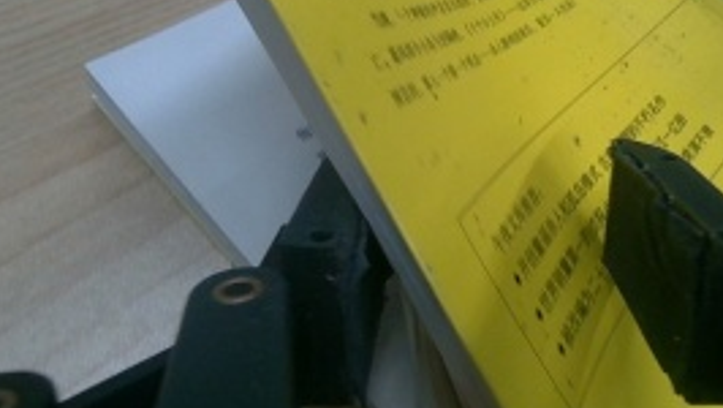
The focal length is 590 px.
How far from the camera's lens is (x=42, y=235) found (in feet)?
0.391

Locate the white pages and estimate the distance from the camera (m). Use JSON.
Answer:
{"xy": [197, 118], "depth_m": 0.131}

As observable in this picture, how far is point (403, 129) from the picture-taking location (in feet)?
0.280

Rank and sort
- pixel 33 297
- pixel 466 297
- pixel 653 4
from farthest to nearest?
pixel 653 4 → pixel 33 297 → pixel 466 297

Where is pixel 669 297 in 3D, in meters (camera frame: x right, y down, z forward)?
(0.040, 0.012, 0.073)

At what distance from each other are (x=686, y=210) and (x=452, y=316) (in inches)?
1.30

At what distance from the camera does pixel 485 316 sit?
0.266 ft

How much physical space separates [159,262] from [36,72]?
5.0 centimetres

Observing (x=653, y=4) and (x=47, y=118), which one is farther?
(x=653, y=4)

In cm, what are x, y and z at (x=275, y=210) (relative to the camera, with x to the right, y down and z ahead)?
(-1.7, 0.1, 12.6)

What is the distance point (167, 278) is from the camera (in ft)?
0.391

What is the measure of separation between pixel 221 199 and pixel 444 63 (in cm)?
5.5

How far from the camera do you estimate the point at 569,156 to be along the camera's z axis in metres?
0.102

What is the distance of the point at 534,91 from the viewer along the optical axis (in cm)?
10.7

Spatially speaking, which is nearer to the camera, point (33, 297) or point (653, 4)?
point (33, 297)

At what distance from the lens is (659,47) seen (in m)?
0.145

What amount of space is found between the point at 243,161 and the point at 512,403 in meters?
0.076

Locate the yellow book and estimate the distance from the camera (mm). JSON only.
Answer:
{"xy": [566, 34], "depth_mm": 132}

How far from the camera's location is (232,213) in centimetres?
12.4
